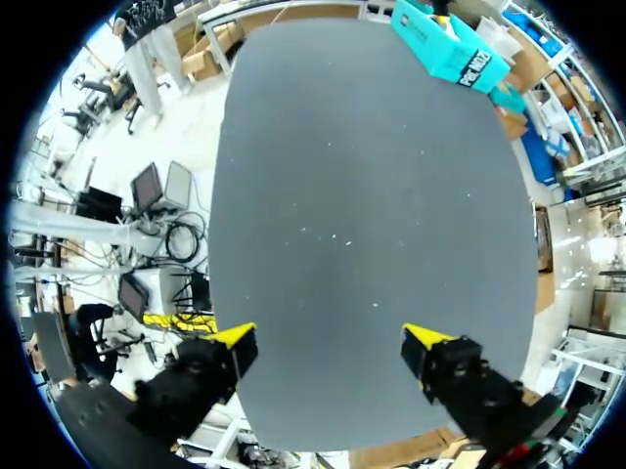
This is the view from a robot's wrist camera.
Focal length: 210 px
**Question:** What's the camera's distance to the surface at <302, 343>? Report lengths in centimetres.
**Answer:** Roughly 27.9 centimetres.

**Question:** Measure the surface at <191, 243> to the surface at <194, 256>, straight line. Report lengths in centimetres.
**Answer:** Roughly 7.3 centimetres.

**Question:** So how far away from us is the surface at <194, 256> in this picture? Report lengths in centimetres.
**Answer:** Roughly 92.3 centimetres.

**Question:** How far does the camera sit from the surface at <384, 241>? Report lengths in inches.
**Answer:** Roughly 11.4 inches.

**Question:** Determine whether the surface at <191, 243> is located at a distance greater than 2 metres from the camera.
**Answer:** No.

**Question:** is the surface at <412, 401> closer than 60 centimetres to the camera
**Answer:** Yes.

